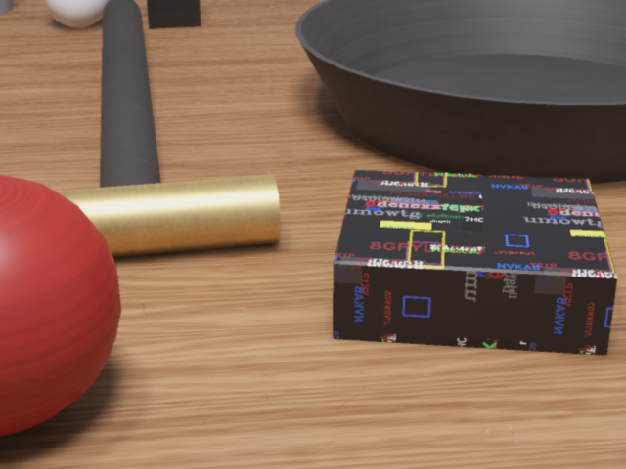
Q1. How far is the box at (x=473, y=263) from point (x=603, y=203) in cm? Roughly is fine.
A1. 13 cm

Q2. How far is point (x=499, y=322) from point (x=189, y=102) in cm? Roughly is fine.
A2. 28 cm

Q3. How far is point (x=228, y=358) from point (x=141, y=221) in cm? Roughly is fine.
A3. 8 cm

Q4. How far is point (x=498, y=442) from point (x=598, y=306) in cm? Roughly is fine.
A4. 6 cm

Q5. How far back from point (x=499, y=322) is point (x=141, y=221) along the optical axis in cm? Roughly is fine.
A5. 5 cm

